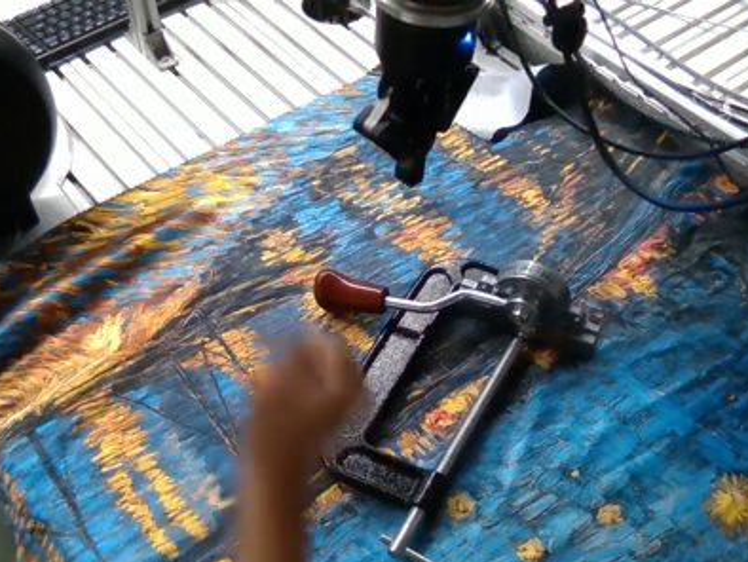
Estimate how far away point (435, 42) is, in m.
0.62
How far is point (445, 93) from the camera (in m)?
0.69
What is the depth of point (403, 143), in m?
0.71
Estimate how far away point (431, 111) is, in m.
0.71
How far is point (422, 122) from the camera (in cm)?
69.0
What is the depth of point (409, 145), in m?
0.70
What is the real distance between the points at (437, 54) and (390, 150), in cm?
9.0
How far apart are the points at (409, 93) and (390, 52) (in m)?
0.04
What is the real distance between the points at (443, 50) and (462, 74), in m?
0.10
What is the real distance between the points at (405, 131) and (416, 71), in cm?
7.0
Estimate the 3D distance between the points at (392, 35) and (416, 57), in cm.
2.3
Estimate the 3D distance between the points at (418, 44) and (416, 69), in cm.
2.0
